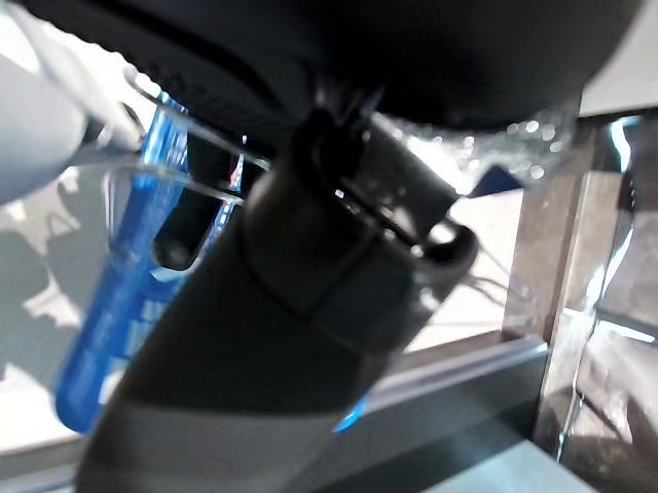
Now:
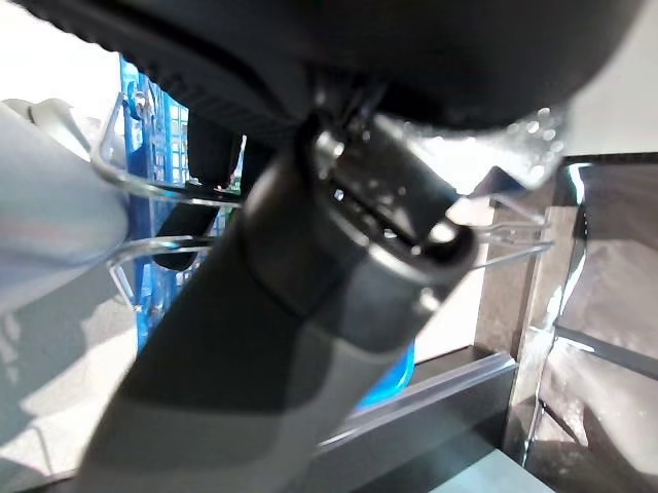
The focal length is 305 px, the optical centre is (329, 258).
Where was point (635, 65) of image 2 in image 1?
out of view
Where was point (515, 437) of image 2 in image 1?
[548, 429]
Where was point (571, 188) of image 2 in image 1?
[613, 152]
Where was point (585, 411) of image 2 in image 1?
[629, 404]
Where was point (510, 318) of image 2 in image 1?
[543, 299]
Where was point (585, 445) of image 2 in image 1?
[629, 441]
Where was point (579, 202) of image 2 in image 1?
[624, 170]
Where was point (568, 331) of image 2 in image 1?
[611, 314]
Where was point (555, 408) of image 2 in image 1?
[595, 399]
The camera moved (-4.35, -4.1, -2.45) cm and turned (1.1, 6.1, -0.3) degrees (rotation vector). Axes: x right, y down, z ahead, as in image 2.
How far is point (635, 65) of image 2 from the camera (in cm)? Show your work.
In image 1: out of view, so can't triangulate
Depth by eye ≈ 48.6 cm
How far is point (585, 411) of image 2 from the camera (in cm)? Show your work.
In image 1: (629, 404)
Lens distortion: too large to triangulate
Depth by eye ≈ 76.3 cm
